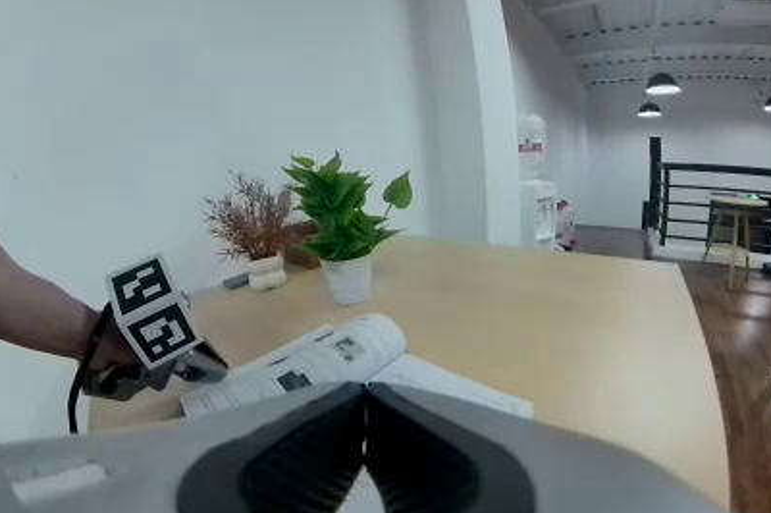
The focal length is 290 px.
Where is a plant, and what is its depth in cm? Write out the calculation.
Location: (332, 195)
Edges: (347, 171), (354, 258)
Apparent size = sqrt((354 - 347)^2 + (258 - 171)^2) = 87 px
Physical size ≈ 15.9 cm
Depth = focal length * physical size / apparent size = 290 * 15.9 / 87 = 53.0 cm
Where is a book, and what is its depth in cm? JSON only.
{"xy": [367, 350], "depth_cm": 33.5}
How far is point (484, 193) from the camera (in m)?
1.386
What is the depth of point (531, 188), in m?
1.816
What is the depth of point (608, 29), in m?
2.997
